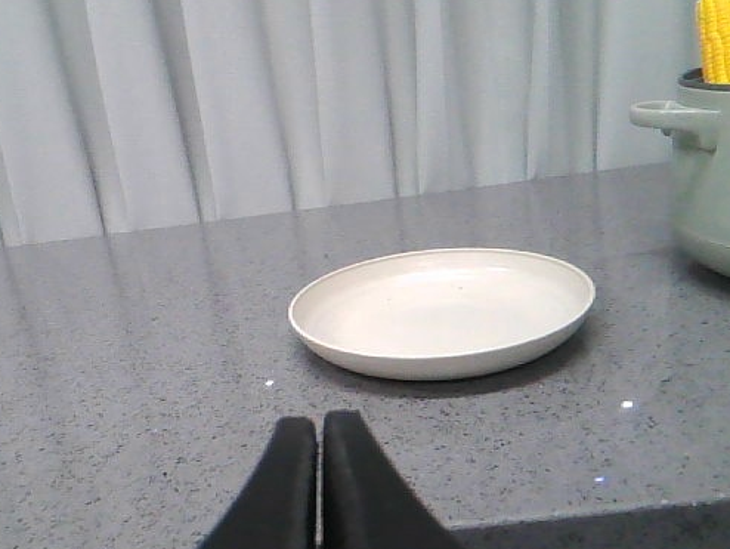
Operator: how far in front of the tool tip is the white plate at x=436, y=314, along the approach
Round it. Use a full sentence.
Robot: The gripper's remaining advance to be level with the white plate at x=436, y=314 is 14 in.
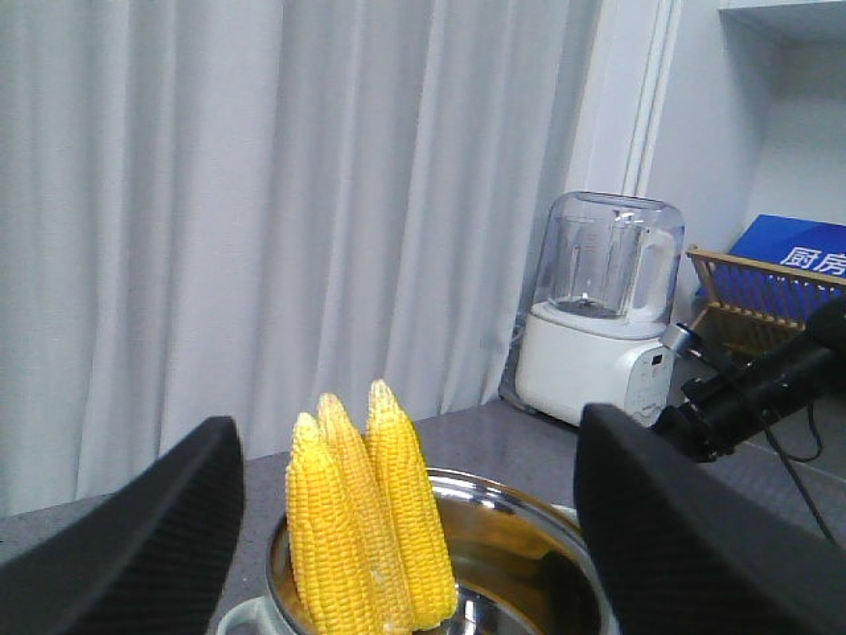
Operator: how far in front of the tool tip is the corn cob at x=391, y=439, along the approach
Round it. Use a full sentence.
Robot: The gripper's remaining advance to be level with the corn cob at x=391, y=439 is 13 in.
